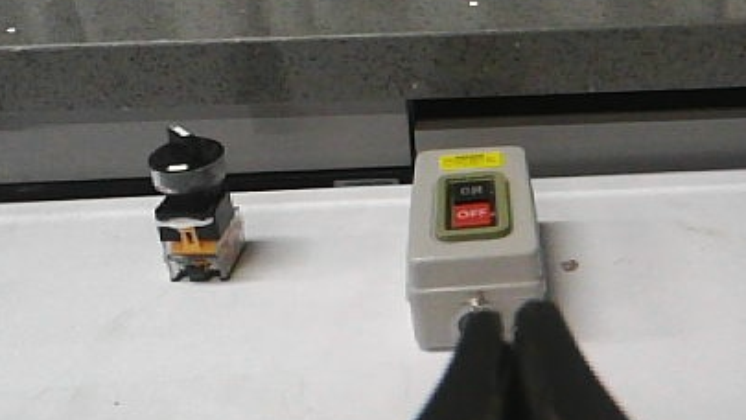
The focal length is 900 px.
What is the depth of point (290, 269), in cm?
46.1
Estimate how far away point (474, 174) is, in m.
0.436
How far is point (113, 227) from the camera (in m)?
0.502
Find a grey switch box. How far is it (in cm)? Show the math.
Location: (476, 258)
Edges: (407, 253), (539, 240)
Size in the image = √((539 − 407)² + (253 − 240)²) = 133 px
Actual size ≈ 5.6 cm
Distance = focal length × actual size / size in the image = 900 × 5.6 / 133 = 37.9 cm
